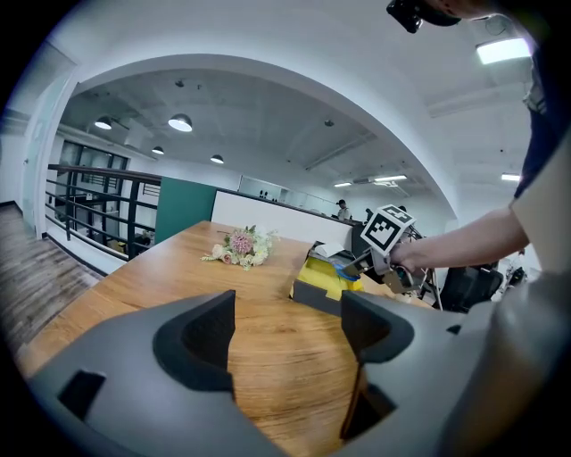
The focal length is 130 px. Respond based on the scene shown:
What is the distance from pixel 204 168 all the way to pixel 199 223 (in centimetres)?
508.2

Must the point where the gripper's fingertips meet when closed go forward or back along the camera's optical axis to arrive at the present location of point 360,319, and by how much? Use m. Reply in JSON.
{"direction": "back", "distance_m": 0.049}

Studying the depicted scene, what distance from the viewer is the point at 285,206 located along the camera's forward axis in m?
0.91

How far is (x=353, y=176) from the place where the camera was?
191.41 inches

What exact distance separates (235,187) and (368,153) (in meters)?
4.69

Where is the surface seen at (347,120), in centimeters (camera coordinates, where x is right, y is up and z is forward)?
(132.5, 239.3, 238.7)

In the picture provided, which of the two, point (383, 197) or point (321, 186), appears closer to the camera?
point (383, 197)

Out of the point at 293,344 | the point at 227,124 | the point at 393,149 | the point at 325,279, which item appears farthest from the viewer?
the point at 227,124

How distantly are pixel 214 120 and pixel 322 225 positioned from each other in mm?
4385

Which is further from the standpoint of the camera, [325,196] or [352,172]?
[325,196]

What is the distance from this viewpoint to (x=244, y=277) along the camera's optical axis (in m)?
0.34

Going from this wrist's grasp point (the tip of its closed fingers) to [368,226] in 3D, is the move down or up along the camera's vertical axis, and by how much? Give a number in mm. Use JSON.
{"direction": "up", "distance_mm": 57}

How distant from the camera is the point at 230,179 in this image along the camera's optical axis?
4.78 m

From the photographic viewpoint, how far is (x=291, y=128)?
315.7cm

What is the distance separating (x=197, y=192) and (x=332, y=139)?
150.37 inches

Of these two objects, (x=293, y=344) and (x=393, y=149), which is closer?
(x=293, y=344)

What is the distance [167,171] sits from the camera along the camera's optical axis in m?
3.91

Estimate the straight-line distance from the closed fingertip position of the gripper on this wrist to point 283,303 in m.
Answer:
0.20

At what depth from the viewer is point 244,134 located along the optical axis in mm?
3737

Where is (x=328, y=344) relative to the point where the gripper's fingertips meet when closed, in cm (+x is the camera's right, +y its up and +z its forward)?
(6.4, -15.0, 7.8)

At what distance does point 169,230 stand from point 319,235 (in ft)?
3.61

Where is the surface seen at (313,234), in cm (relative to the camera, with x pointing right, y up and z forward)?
(19.3, -4.6, 100.2)

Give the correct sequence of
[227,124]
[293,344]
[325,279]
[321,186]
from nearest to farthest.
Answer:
[293,344] → [325,279] → [227,124] → [321,186]

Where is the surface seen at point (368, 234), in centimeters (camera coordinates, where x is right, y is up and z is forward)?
(15.4, -1.2, 23.7)

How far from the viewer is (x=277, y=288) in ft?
1.08

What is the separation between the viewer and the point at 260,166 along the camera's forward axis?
191.96 inches

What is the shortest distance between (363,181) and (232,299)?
539.3 centimetres
